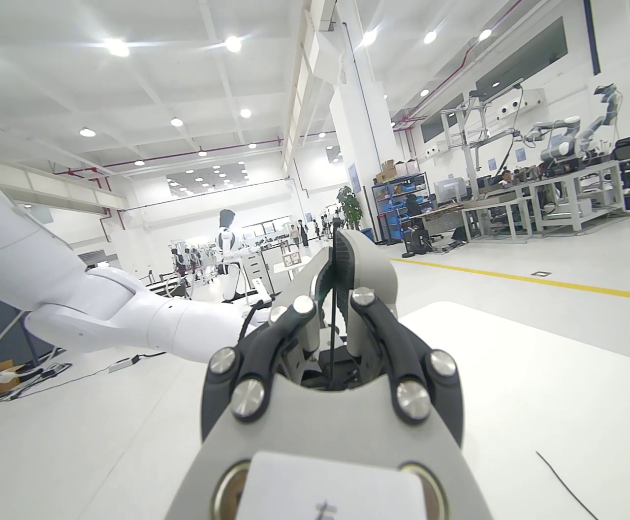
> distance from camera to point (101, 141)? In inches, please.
I'd say 207.9 in.
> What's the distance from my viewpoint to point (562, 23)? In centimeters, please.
417.2 cm, roughly.
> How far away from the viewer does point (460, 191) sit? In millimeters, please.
The depth is 3930 mm.
